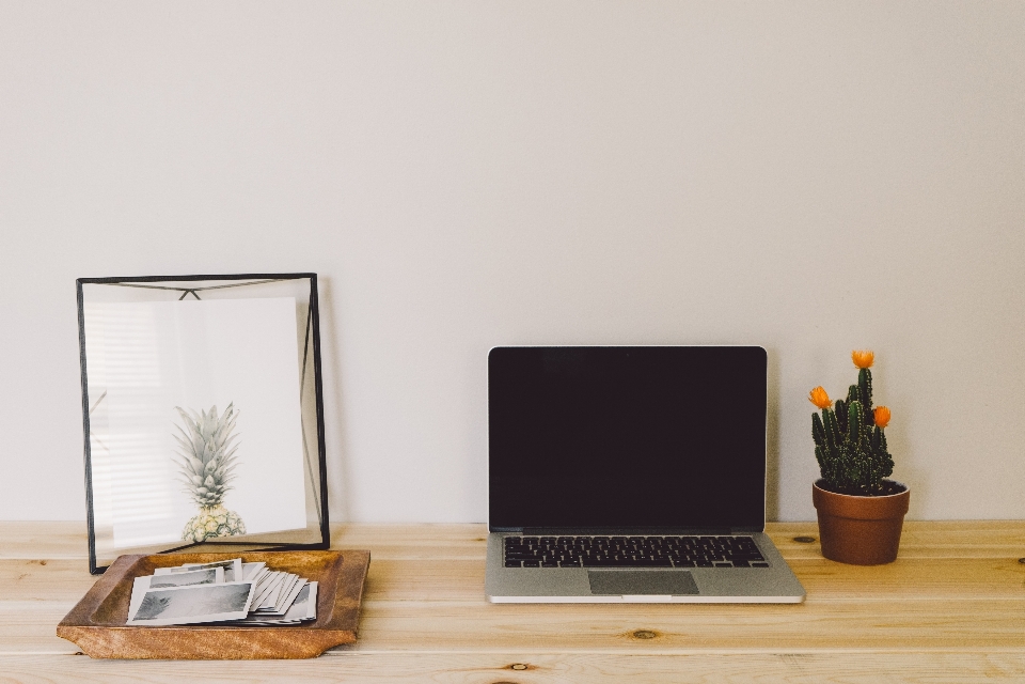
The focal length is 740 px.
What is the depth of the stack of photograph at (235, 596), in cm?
92.3
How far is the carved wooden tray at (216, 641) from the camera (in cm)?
83.3
